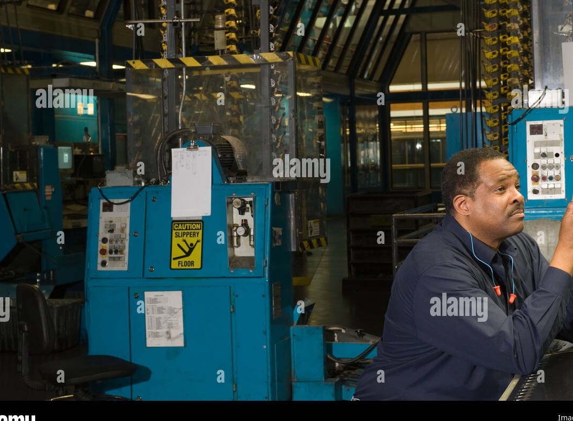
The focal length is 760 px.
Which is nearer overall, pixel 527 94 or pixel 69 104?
pixel 527 94

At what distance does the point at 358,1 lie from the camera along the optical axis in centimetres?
2117

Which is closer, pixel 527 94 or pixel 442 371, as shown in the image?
pixel 442 371

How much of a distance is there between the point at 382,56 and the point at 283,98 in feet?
61.4

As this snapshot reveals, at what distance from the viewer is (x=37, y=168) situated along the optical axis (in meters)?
8.58

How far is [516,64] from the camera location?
264 inches

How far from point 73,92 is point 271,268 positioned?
9.04m

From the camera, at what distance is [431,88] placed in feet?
78.7

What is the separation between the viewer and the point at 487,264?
253 cm

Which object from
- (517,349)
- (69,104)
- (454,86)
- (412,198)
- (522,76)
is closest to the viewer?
(517,349)

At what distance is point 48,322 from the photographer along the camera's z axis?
3.79 meters

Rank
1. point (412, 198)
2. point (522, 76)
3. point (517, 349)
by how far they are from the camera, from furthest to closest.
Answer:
point (412, 198)
point (522, 76)
point (517, 349)

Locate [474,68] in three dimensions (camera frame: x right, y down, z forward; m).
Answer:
(1.77, -1.34, 7.15)

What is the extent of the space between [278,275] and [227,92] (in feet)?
7.07

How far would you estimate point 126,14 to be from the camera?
589 inches

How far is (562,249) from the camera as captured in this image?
7.42ft

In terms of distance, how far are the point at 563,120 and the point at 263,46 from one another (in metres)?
2.50

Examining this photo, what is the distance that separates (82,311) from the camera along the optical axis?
763 centimetres

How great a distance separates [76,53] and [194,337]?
32.6 feet

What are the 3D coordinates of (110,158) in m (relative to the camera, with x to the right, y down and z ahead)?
(-3.24, -0.96, 14.10)

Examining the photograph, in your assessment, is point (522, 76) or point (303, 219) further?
point (522, 76)

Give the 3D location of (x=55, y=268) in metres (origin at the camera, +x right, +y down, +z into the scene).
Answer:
(-2.42, 0.60, 8.06)

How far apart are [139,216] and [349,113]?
61.0 feet
